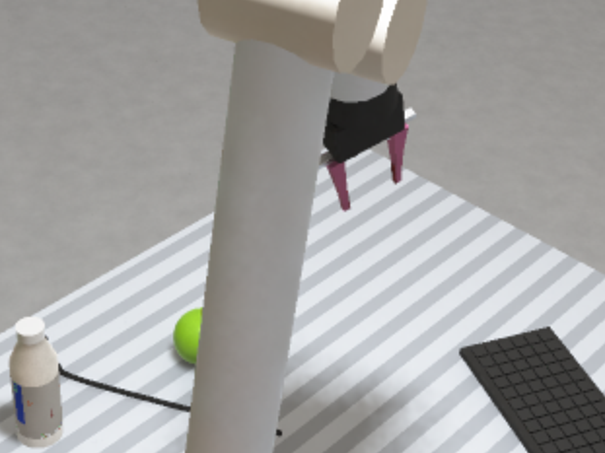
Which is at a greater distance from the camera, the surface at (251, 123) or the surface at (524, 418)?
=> The surface at (524, 418)
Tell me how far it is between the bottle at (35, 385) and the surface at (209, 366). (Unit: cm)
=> 42 cm
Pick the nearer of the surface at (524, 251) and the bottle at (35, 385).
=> The bottle at (35, 385)
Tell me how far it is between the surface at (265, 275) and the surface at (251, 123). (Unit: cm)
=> 12 cm
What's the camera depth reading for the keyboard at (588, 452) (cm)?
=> 141 cm
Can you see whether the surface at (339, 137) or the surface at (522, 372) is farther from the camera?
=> The surface at (522, 372)
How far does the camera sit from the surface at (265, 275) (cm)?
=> 93 cm
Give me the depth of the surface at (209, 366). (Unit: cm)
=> 98 cm
